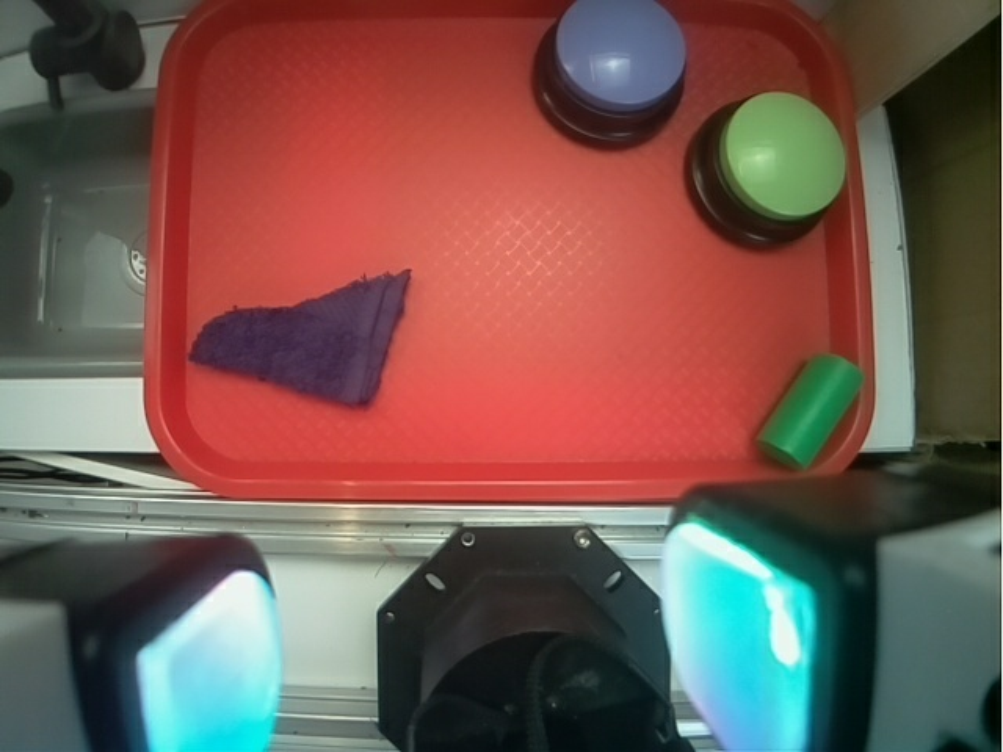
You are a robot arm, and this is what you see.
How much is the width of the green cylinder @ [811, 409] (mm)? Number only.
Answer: 34
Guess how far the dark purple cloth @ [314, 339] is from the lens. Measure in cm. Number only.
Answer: 28.1
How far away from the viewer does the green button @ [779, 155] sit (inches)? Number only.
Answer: 10.7
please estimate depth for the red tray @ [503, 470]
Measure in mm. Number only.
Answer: 287
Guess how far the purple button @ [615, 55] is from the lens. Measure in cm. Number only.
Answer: 26.9
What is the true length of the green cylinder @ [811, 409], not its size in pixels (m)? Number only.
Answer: 0.068
